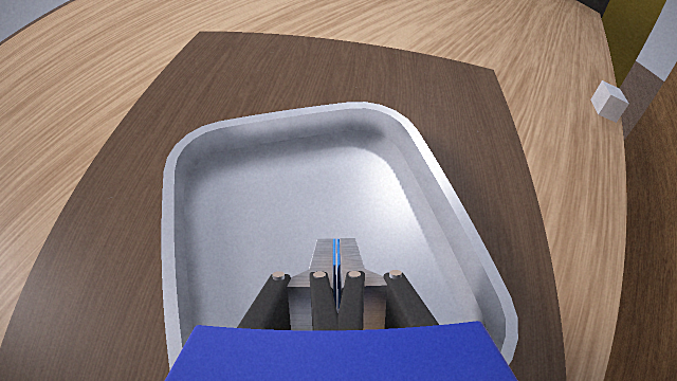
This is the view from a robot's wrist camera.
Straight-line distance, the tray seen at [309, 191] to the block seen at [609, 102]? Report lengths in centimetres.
37.3
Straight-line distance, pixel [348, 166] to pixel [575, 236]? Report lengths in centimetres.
18.3
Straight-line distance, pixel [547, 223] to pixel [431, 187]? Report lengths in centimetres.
10.0
